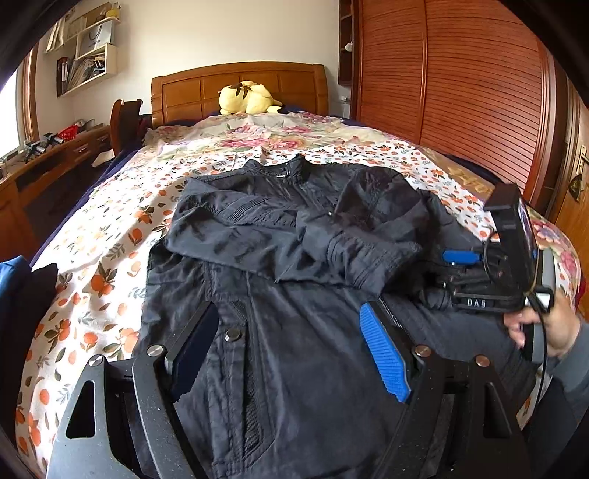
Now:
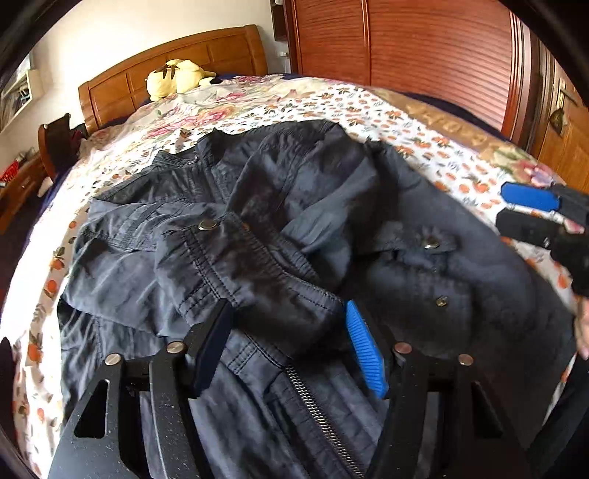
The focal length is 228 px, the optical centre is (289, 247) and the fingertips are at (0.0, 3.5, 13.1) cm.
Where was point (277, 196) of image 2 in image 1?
[366, 211]
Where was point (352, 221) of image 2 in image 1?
[418, 233]
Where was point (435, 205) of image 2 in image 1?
[462, 238]
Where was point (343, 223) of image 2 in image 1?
[413, 233]
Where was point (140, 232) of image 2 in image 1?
[252, 212]
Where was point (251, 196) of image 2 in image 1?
[351, 206]
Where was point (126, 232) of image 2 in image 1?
[236, 210]
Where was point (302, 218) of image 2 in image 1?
[387, 225]
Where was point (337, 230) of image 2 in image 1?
[410, 233]
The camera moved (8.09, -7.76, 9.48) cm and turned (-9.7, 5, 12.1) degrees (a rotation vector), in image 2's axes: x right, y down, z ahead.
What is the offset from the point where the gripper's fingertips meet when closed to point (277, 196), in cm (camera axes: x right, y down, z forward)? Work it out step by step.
Same point in image 1: (366, 211)
Lens distortion: too large to triangulate
Depth ≈ 22.8 cm
Right of the camera = (x - centre x) · depth / focal length = (277 - 289) · 22.8 / 228 = -1.2 cm
Down from the camera = (y - centre y) · depth / focal length = (196 - 247) · 22.8 / 228 = -5.1 cm
From the fingertips = (right, down, depth) - fingertips = (-1.2, -5.1, 22.8) - (0.0, 3.5, 13.1) = (-1.2, -8.6, 9.7) cm
Would closing now pinch that exact spot? no
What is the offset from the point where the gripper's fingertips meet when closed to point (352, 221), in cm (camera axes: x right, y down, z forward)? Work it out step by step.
Same point in image 1: (418, 233)
Lens distortion: too large to triangulate
Depth ≈ 17.4 cm
Right of the camera ≈ 5.0 cm
Down from the camera ≈ -2.1 cm
From the fingertips = (right, down, depth) - fingertips = (5.0, -2.1, 17.4) - (0.0, 3.5, 13.1) = (5.0, -5.6, 4.3) cm
Would closing now pinch that exact spot? no
